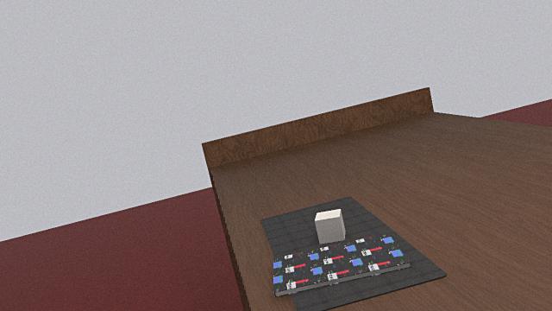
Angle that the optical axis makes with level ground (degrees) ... 10
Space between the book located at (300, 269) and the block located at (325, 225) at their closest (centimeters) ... 3.8
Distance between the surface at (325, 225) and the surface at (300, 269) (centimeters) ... 14.3
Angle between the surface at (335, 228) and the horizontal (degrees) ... 90
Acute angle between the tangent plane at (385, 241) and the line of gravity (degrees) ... 90
